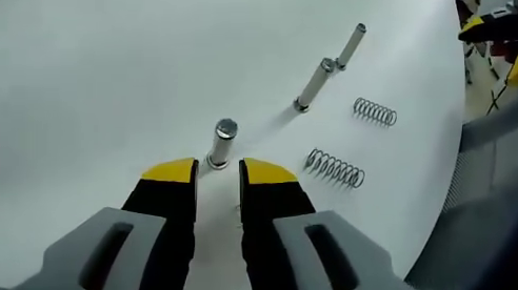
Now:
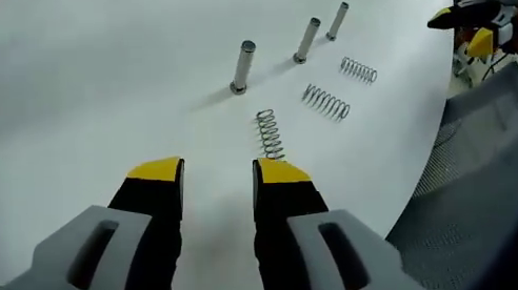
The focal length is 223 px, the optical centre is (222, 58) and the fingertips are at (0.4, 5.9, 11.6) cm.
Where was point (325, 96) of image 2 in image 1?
[336, 161]
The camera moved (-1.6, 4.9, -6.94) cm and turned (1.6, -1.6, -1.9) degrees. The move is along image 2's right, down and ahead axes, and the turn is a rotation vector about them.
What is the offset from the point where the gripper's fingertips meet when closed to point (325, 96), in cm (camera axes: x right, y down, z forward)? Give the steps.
Same point in image 1: (336, 161)
Lens distortion: too large to triangulate
Depth by eye ~ 21.5 cm
Right of the camera ~ 10.9 cm
Down from the camera ~ 4.0 cm
From the fingertips = (right, down, depth) - fingertips = (10.9, 4.0, 21.5) - (0.4, 5.9, 11.6) = (10.5, -1.9, 9.9) cm
Would the fingertips close on that exact spot? no
